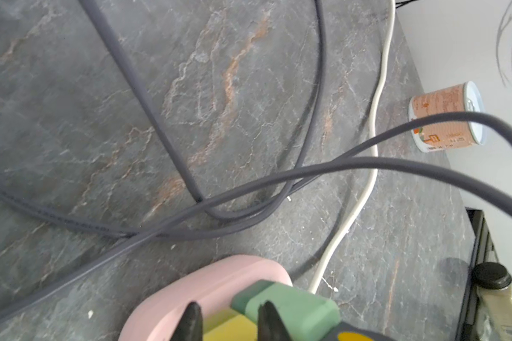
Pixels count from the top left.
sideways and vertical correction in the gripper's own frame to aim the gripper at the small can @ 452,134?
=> Right: 27 centimeters / down: 5 centimeters
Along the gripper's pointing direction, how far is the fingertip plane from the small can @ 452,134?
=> 26 centimeters
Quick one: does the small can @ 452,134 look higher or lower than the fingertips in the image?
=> Higher
